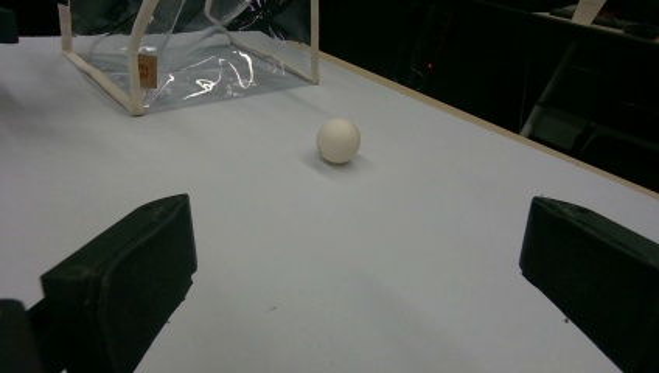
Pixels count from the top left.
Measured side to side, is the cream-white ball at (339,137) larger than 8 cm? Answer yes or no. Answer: No
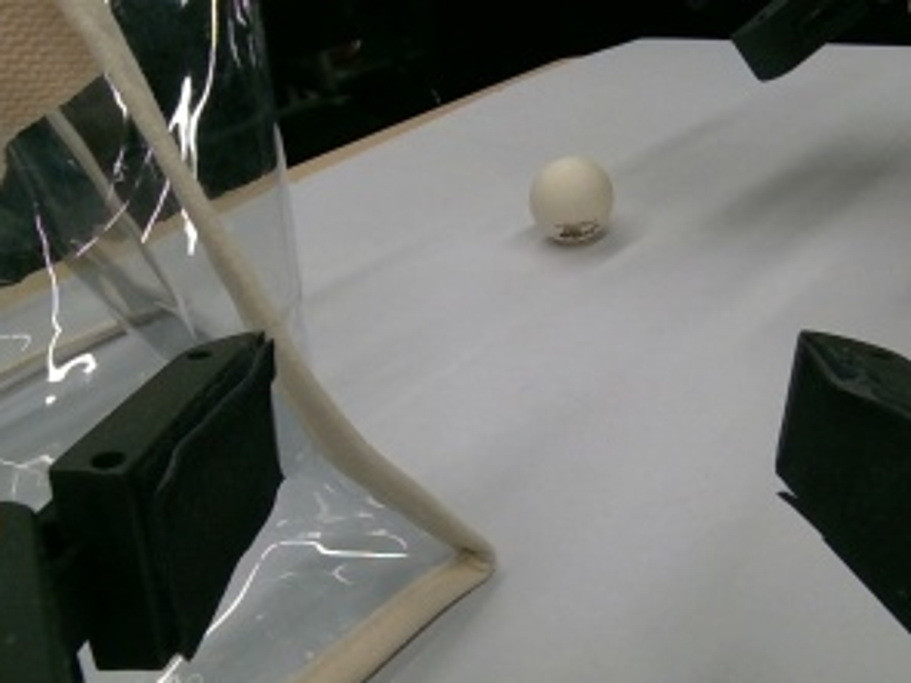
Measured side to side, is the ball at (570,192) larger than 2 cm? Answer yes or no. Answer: Yes
